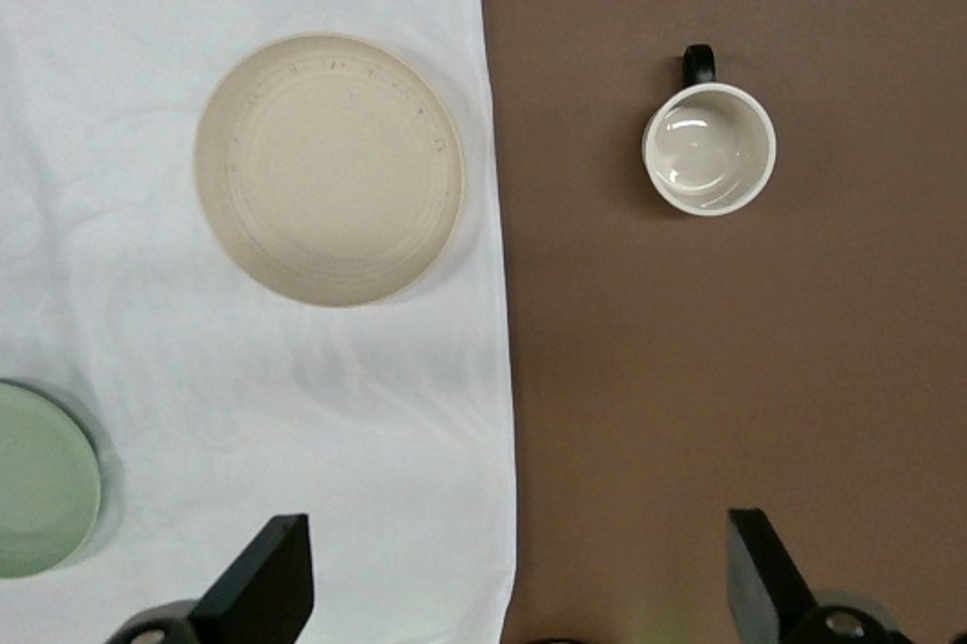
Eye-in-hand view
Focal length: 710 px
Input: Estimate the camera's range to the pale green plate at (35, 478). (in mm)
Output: Approx. 664 millimeters.
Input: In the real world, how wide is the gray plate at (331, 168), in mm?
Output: Approx. 224 millimeters.
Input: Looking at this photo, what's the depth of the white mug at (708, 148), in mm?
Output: Approx. 592 millimeters.
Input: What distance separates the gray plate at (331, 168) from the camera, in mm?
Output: Approx. 593 millimeters.
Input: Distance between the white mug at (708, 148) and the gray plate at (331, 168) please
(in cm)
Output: Approx. 31.8 centimeters.
